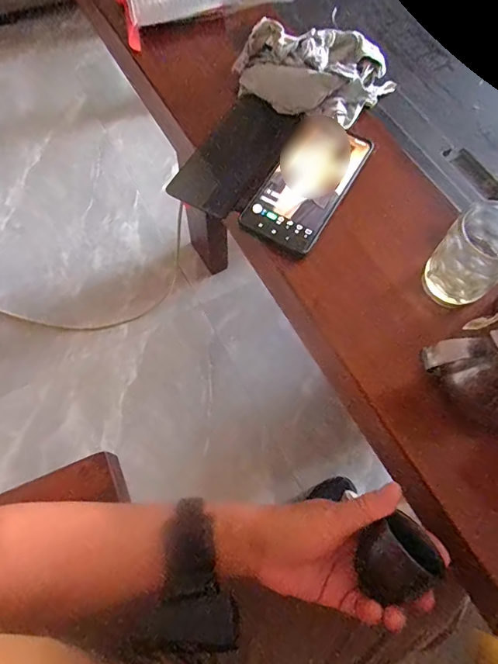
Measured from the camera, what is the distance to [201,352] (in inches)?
42.73

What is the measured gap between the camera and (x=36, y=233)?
3.918ft

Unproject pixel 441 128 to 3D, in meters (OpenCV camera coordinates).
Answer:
(0.220, -0.232, 0.491)

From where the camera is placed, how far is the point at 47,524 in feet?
1.029

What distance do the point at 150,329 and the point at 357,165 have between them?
763 mm

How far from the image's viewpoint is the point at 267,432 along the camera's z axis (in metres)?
1.026

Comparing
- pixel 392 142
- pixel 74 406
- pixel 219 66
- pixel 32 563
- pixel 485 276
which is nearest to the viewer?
pixel 32 563

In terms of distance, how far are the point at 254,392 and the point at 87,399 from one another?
400 mm

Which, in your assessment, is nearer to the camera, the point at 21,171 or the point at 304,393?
the point at 304,393

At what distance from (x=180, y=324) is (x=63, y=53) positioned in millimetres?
1051

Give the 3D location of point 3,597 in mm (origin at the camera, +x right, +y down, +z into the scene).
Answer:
(-165, 179, 290)

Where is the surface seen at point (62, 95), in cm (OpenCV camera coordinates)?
(-59.4, -75.2, 136.9)

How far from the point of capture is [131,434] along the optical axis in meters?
1.015

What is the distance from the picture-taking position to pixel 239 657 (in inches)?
14.28

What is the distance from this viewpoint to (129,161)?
1.280 meters

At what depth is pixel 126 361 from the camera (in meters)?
1.063

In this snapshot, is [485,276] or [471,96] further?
[471,96]

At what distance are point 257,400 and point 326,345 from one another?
2.211ft

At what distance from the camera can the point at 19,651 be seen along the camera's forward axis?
22.7 cm

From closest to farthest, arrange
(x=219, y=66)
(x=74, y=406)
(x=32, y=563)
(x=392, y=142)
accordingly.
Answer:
(x=32, y=563) < (x=392, y=142) < (x=219, y=66) < (x=74, y=406)

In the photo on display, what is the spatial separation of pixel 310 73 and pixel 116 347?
80.6 cm

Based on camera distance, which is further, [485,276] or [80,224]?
[80,224]

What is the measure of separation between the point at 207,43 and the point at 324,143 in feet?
0.812
